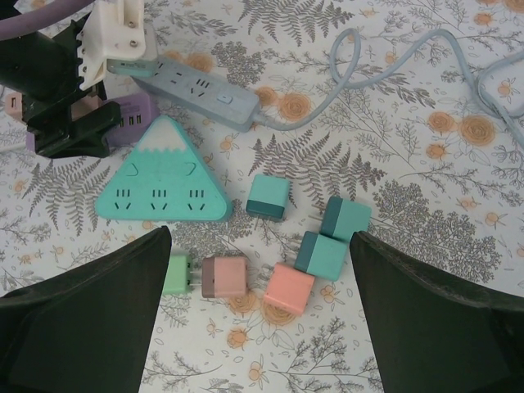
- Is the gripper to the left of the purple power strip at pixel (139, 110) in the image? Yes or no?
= No
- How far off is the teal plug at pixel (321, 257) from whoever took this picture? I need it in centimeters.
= 32.5
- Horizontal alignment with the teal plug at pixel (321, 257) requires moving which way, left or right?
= right
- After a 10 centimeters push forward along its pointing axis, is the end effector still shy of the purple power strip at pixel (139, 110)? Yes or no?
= Yes
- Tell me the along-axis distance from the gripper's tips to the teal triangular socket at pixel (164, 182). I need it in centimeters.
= 15.6
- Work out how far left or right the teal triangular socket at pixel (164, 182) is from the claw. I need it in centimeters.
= 10.7 left
